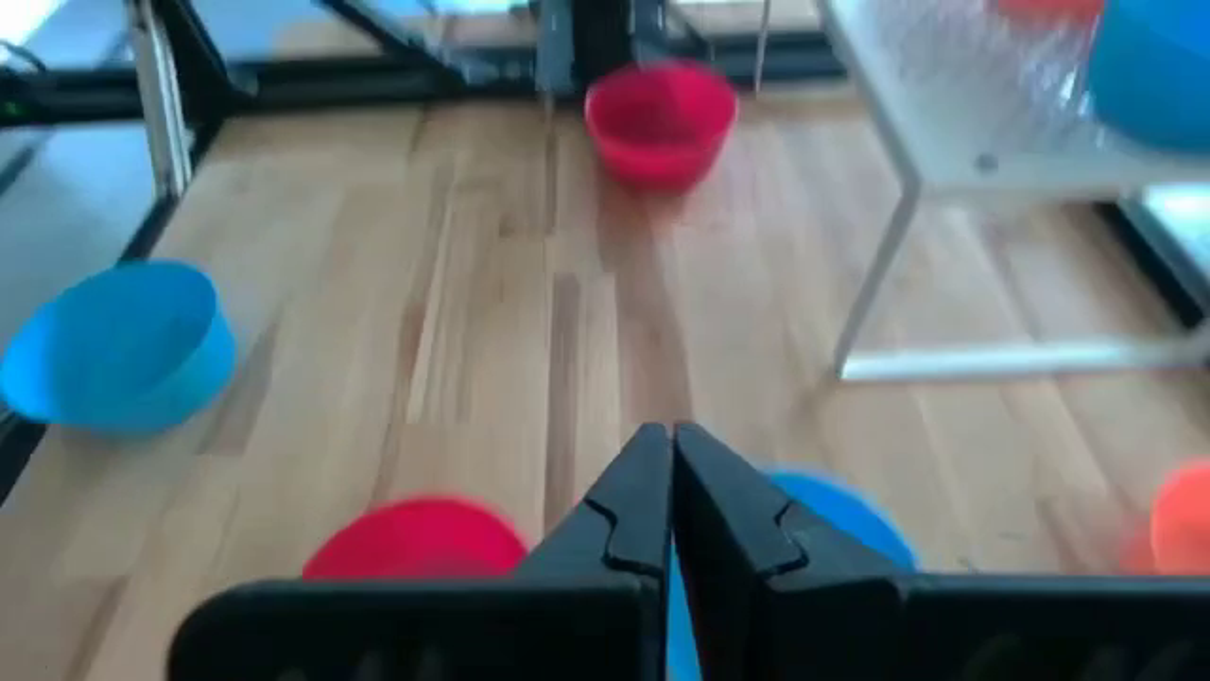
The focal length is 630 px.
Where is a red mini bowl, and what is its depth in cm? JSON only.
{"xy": [662, 106], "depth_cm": 52.8}
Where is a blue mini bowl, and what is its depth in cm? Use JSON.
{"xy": [859, 517], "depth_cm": 29.5}
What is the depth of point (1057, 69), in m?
0.306
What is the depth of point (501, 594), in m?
0.037
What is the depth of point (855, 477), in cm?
34.8
